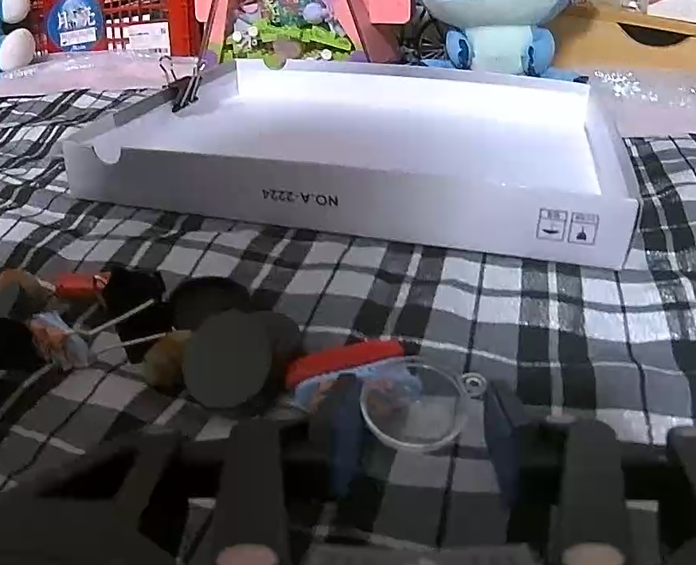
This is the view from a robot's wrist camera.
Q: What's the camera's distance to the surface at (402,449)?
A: 17.2 cm.
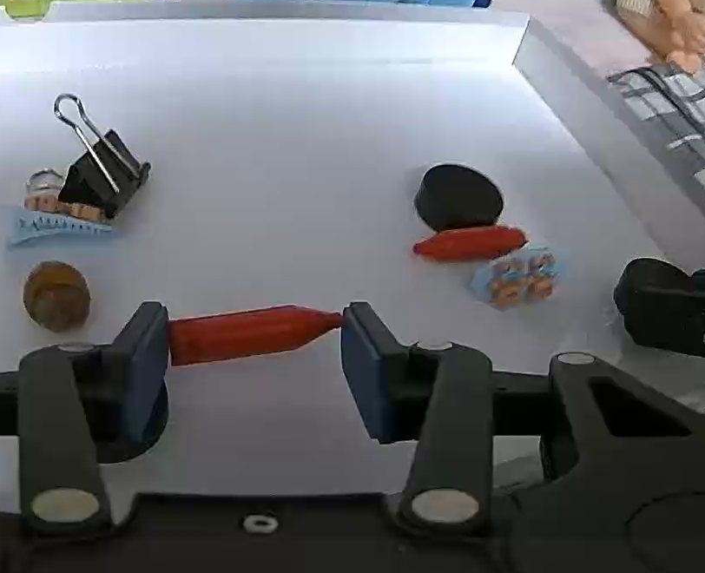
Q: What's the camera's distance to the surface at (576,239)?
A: 25.6 cm.
